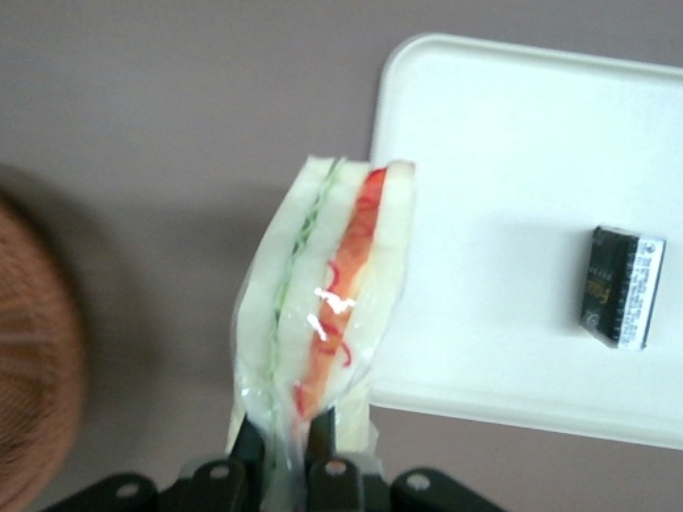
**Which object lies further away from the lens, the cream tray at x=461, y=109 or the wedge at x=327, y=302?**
The cream tray.

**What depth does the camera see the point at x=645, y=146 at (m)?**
0.350 meters.

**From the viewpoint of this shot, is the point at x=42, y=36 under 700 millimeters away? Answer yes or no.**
Yes.

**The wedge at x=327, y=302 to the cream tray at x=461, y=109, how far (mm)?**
252 millimeters.

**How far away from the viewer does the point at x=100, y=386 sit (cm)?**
40.9 centimeters.

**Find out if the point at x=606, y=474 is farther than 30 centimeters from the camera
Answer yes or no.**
Yes.

